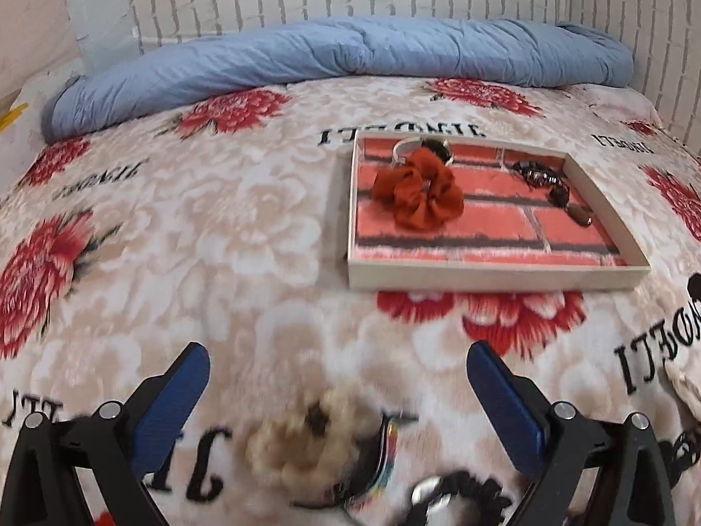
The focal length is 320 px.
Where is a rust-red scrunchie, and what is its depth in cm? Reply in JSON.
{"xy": [422, 190], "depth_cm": 29.7}
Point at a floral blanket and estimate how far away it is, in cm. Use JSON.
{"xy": [147, 237], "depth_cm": 31.8}
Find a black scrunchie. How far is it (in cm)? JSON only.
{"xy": [459, 483], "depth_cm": 13.7}
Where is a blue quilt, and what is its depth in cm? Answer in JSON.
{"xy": [518, 52], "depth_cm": 64.9}
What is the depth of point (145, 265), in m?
0.286
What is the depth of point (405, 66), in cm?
68.2
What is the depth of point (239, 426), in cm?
18.1
